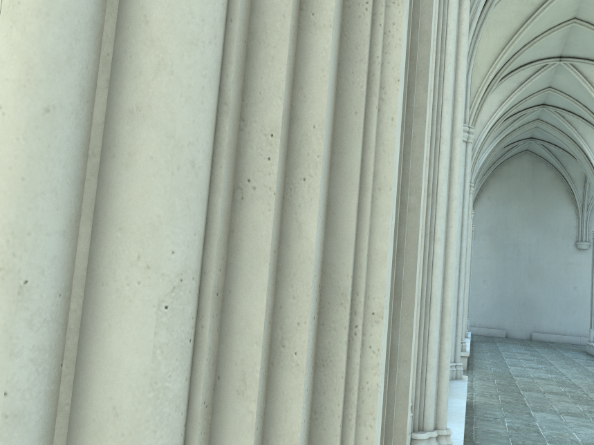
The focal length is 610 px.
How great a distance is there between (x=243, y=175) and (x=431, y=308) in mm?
3827

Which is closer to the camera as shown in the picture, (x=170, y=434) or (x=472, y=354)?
(x=170, y=434)

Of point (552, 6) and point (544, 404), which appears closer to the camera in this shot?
point (544, 404)

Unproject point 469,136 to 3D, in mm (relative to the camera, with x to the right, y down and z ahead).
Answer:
(2562, -1281, 9034)

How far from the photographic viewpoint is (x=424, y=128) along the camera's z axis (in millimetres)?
1189

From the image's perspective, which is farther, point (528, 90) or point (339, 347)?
point (528, 90)

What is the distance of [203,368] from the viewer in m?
0.67

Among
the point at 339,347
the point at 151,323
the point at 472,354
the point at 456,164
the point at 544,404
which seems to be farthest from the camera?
the point at 472,354

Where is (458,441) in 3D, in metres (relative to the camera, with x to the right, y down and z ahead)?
(1.32, 1.79, 4.98)

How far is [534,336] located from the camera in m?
24.3

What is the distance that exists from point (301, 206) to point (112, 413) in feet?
0.99

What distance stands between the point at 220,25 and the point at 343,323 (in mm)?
377

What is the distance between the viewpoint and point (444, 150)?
4468 millimetres

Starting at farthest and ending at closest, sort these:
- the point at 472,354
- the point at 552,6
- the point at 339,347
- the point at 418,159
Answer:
the point at 472,354, the point at 552,6, the point at 418,159, the point at 339,347

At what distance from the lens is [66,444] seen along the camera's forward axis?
2.07ft

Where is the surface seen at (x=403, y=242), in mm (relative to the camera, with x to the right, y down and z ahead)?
(202, 39, 1156)

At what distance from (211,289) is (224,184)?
0.12 metres

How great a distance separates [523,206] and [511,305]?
411cm

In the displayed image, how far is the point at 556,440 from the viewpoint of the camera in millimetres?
6874

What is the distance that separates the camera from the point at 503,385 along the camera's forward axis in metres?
11.0

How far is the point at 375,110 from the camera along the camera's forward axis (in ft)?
2.55

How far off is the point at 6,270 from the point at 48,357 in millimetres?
96

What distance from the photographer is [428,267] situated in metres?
4.38
